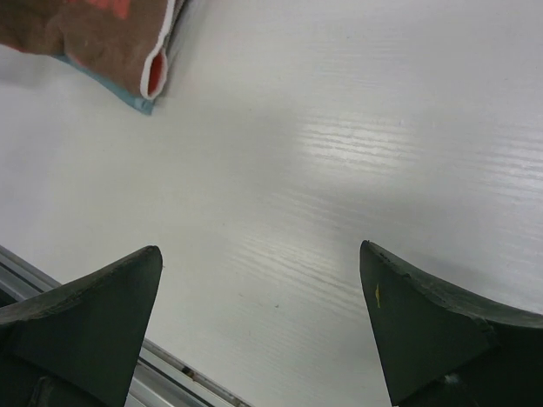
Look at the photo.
> Is the spot at (x=378, y=343) more remote from the camera than the spot at (x=253, y=10)? (Y/N)
N
> Is the spot at (x=266, y=150) in excess of 14 centimetres from the lens? (Y/N)
Y
> Can you tell how far the spot at (x=456, y=346) is from the camera? A rough figure will do. Don't use digits.
seven centimetres
> Depth order question: does the spot at (x=417, y=55) come after the spot at (x=97, y=287) going away from the camera? (Y/N)
Y
